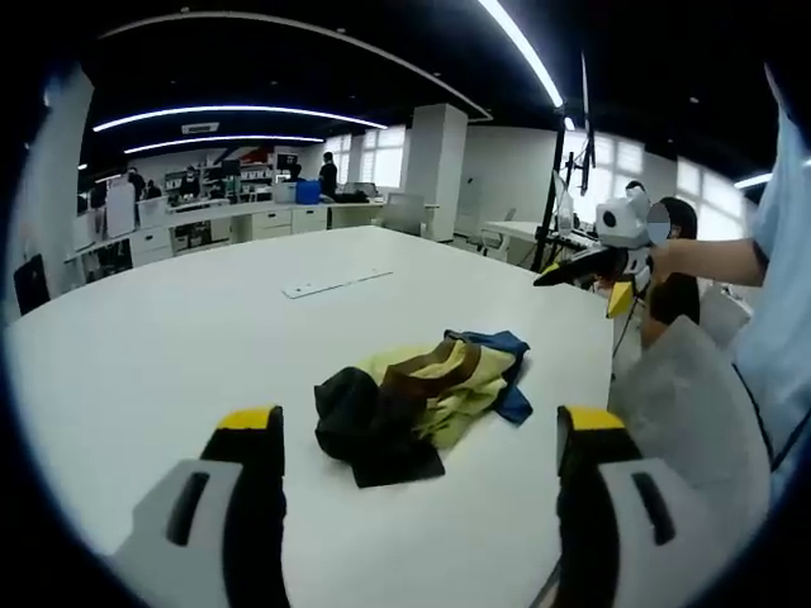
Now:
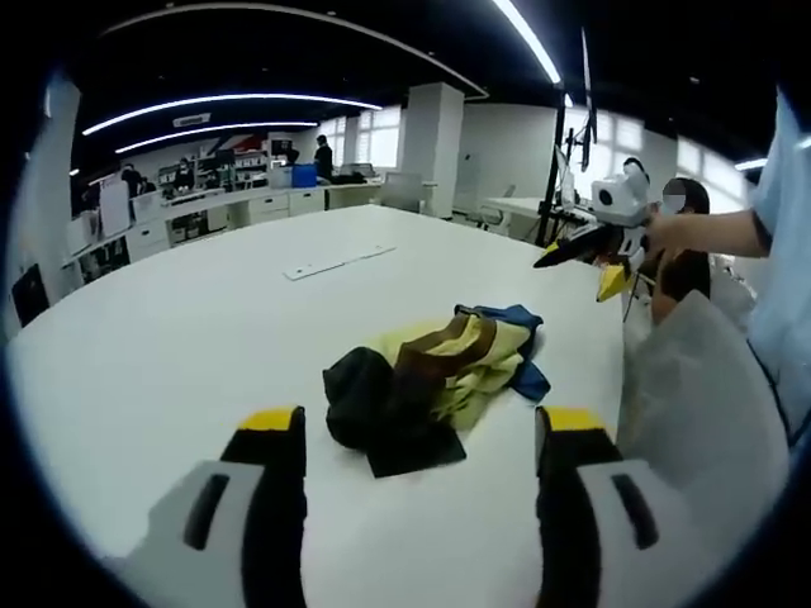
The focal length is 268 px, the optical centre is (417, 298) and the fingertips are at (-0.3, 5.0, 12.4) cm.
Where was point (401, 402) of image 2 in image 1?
[385, 420]
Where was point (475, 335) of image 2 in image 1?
[460, 359]
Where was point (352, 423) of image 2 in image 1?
[340, 437]
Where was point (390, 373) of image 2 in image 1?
[377, 392]
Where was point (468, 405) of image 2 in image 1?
[449, 426]
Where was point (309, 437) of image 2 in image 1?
[289, 438]
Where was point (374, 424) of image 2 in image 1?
[359, 439]
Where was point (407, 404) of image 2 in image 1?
[390, 422]
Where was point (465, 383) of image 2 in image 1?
[447, 404]
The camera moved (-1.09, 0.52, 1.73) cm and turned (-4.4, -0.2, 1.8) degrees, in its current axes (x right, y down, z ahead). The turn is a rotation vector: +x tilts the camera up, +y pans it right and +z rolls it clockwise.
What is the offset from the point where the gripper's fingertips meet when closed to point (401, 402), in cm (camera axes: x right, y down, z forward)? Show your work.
Same point in image 1: (385, 420)
Lens distortion: too large to triangulate
Estimated depth: about 19.9 cm
Right of the camera: about -1.2 cm
Down from the camera: about 8.2 cm
From the fingertips = (right, down, depth) - fingertips = (-1.2, 8.2, 19.9) - (-0.3, 5.0, 12.4) = (-0.9, 3.2, 7.5) cm
If I closed now, would that point be between the fingertips? no
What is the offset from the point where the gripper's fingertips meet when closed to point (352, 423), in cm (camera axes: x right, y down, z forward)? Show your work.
Same point in image 1: (340, 437)
Lens distortion: too large to triangulate
Estimated depth: about 18.2 cm
Right of the camera: about -4.9 cm
Down from the camera: about 9.5 cm
From the fingertips = (right, down, depth) - fingertips = (-4.9, 9.5, 18.2) - (-0.3, 5.0, 12.4) = (-4.6, 4.5, 5.8) cm
If I closed now, would that point be between the fingertips? no
